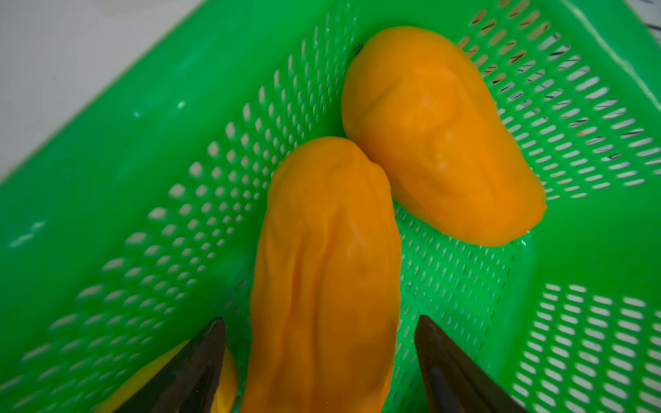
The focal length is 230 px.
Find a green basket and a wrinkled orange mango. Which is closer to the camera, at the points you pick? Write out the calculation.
Green basket: pixel (132, 208), depth: about 6.0 cm
Wrinkled orange mango: pixel (421, 118), depth: about 10.6 cm
Depths: 6.0 < 10.6
Answer: green basket
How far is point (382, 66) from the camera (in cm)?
10.9
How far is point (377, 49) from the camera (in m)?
0.111
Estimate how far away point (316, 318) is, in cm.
8.4
